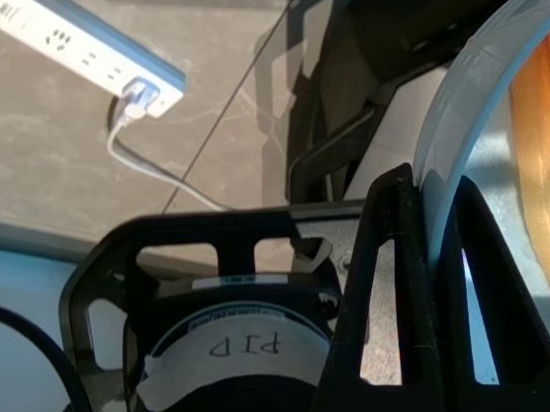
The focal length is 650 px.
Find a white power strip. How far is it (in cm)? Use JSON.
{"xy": [25, 10], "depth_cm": 63.4}
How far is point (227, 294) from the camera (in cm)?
28.3
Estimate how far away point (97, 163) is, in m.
0.866
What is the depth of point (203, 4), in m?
0.687
